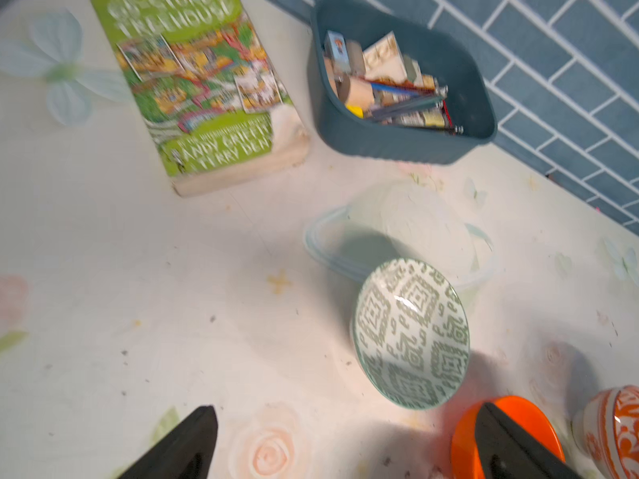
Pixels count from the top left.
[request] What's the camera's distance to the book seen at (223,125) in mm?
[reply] 243 mm
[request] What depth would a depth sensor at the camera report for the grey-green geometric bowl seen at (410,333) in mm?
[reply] 274 mm
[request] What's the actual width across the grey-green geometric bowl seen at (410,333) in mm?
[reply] 111 mm
